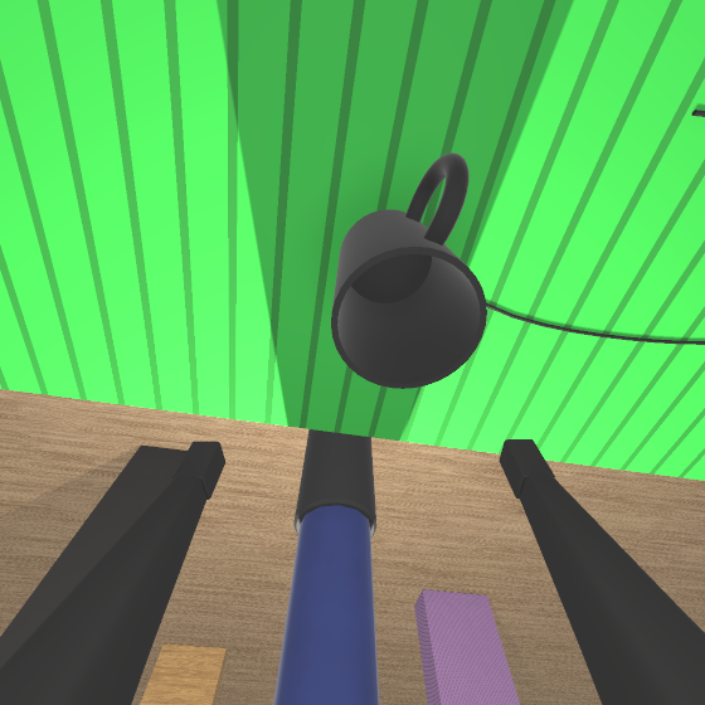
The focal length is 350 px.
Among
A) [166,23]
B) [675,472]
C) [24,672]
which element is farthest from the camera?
[675,472]

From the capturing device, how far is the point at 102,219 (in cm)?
23.8

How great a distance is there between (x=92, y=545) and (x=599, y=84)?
1.60 meters

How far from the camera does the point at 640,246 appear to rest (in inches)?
9.69

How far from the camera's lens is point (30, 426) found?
1.49m

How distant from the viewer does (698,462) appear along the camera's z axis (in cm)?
35.3

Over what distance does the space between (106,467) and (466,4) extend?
6.591 ft

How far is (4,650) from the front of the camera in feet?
2.97

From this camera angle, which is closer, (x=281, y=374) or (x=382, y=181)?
(x=382, y=181)

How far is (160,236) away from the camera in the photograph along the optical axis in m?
0.24

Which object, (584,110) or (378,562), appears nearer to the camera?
(584,110)

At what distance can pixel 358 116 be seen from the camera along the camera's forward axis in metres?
0.21

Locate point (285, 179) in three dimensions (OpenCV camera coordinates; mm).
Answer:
(-44, -113, 225)

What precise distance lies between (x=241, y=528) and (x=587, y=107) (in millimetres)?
2090

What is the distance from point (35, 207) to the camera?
234 mm

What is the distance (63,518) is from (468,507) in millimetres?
2094

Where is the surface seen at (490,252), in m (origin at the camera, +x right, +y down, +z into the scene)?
(0.099, -0.072, 0.248)

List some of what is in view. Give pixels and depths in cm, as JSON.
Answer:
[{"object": "mug", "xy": [408, 295], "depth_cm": 26.0}]
